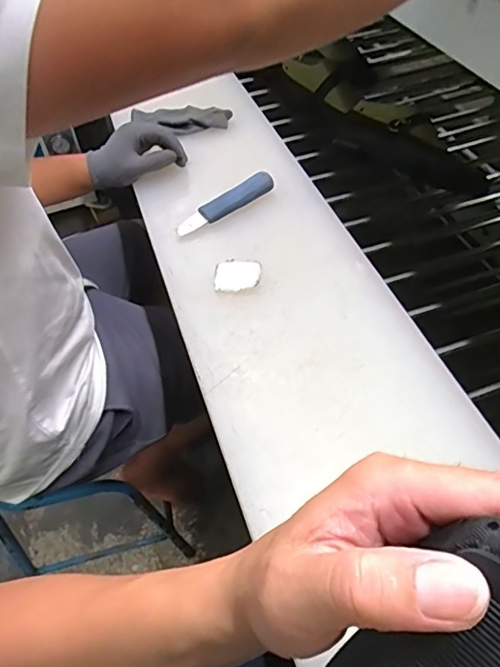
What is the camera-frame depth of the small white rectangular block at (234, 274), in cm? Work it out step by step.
Edge pixels: (214, 275), (261, 275)
True size across the view ≈ 5.6 cm
Size in the image = 261 − 214 = 47 px
Focal length ≈ 510 px
Distance = focal length × true size ÷ size in the image = 510 × 5.6 ÷ 47 = 60.8 cm
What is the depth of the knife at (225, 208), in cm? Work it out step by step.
Edge pixels: (176, 232), (272, 177)
True size across the view ≈ 14.9 cm
Size in the image = √((272 − 176)² + (232 − 177)²) = 111 px
Distance = focal length × true size ÷ size in the image = 510 × 14.9 ÷ 111 = 68.5 cm
